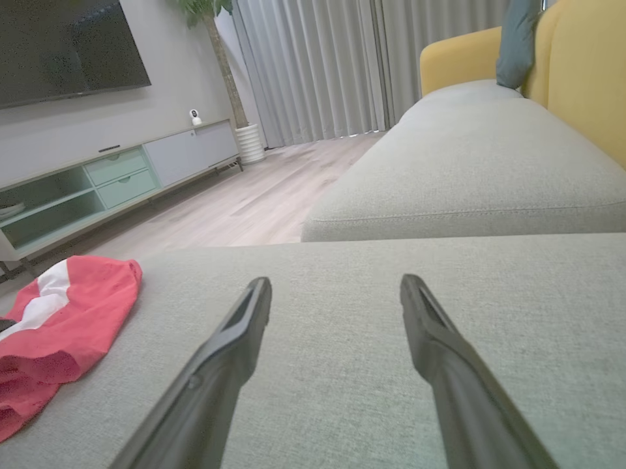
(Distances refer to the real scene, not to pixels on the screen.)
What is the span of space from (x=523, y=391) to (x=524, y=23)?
171.1 cm

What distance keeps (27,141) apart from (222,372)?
2642 mm

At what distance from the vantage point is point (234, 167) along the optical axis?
138.09 inches

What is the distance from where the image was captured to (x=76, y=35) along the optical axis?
221.7cm

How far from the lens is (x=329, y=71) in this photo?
356.8 centimetres

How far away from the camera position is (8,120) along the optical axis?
193.1cm

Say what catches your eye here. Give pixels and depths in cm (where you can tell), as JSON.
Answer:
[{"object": "TV cabinet", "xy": [77, 189], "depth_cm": 207.5}, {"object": "garment", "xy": [77, 313]}]

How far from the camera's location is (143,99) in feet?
8.936

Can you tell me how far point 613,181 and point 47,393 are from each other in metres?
0.697

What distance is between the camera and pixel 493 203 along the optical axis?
46.2cm

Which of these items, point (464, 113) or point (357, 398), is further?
point (464, 113)

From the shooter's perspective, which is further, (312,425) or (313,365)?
(313,365)

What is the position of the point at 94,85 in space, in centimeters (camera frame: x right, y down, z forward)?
(-148.9, -101.3, 231.2)

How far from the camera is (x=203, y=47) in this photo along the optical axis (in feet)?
10.905

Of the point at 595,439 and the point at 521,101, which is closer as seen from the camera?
the point at 595,439

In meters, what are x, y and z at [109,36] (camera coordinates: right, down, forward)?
(-1.442, -1.405, 2.419)

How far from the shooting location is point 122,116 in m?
2.567

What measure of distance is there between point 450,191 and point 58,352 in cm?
52.0
